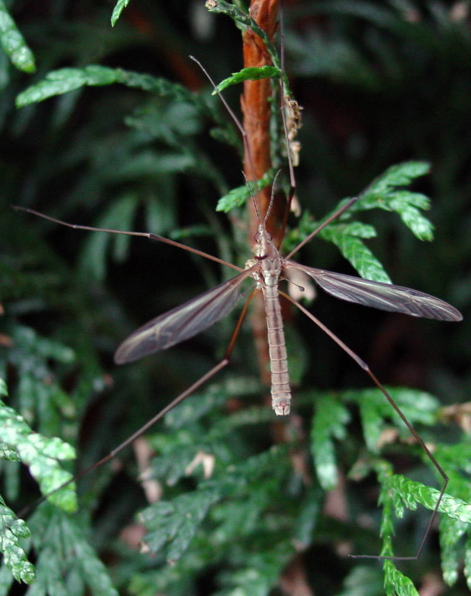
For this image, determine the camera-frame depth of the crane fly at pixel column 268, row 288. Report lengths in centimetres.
~13.0 centimetres

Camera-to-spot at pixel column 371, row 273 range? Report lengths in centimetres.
~12.0 centimetres

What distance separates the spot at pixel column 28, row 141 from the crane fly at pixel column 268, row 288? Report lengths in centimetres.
~6.2 centimetres

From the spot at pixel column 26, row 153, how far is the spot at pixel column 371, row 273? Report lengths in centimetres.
~7.5 centimetres

